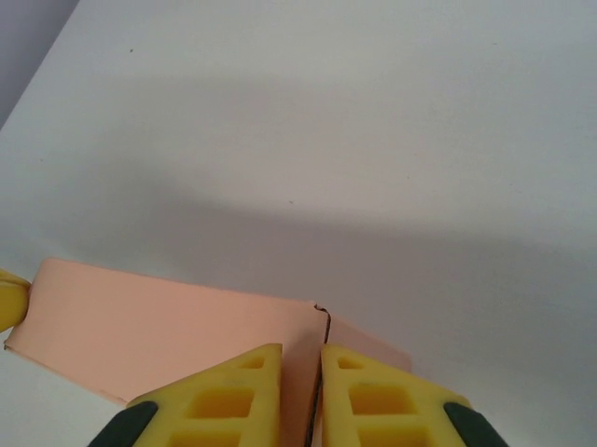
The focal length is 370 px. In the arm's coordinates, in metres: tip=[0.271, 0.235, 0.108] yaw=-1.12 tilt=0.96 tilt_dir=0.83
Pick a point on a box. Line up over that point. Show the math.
Box: at (159, 320)
Going straight down, the gripper lands at: (304, 361)
Error right in the picture ≈ -0.057 m
Error up in the picture ≈ 0.014 m
Picture right, in the arm's axes = (cos(yaw), sin(yaw)) = (cos(-1.12), sin(-1.12)) = (0.436, -0.900)
Picture up, in the arm's axes = (-sin(yaw), cos(yaw)) = (0.900, 0.436)
Move = error right × picture right + error up × picture up = -0.057 × (0.436, -0.900) + 0.014 × (0.900, 0.436) = (-0.012, 0.057) m
Target = tip + move = (0.271, 0.235) + (-0.012, 0.057) = (0.259, 0.292) m
Distance to move = √((-0.012)² + 0.057²) = 0.058 m
Lined up before the move (within 0.02 m)? 0.058 ≥ 0.02, so no
